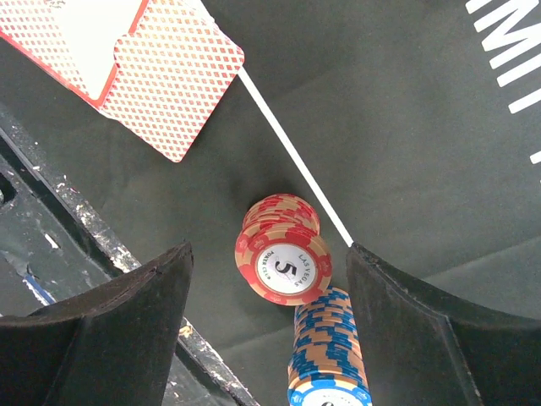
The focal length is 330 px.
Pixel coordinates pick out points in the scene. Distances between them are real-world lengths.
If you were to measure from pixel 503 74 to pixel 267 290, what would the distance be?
140 mm

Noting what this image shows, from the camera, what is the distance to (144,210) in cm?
20.6

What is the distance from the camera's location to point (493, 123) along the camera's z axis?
14.9 centimetres

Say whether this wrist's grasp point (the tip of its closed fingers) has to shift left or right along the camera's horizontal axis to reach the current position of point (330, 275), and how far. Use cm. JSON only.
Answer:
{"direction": "right", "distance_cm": 2.7}

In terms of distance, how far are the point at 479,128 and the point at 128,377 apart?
16.9 cm

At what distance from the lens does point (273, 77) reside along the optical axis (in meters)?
0.159

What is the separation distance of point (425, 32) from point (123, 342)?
16.0cm

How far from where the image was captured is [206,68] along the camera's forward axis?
147mm

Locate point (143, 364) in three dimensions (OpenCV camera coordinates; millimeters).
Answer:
(-36, 44, 93)

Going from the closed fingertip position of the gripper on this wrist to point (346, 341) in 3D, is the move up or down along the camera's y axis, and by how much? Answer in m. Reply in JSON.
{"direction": "down", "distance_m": 0.047}

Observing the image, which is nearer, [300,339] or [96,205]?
[300,339]

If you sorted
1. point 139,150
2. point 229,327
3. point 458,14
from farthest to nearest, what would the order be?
1. point 229,327
2. point 139,150
3. point 458,14

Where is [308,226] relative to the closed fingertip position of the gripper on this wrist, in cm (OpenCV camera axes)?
(2.0, -1.0, 1.4)

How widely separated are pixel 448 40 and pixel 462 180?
65 mm

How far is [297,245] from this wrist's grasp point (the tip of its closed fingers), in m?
0.015

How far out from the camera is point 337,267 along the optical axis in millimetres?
196

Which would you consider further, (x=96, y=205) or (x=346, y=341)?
(x=96, y=205)

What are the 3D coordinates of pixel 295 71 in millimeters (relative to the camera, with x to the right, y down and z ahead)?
(12, -64, 156)

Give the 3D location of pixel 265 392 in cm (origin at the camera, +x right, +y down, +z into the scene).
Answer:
(-0.5, 14.5, 25.6)

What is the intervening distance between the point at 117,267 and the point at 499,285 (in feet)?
0.817

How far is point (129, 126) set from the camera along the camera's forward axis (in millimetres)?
164

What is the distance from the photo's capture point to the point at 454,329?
0.199 ft

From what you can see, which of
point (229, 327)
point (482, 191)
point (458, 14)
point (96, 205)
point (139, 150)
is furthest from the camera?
point (229, 327)

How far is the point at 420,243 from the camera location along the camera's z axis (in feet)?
0.591

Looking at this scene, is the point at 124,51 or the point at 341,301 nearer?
the point at 124,51

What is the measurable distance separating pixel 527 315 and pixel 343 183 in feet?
0.428

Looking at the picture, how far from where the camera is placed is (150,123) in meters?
0.162
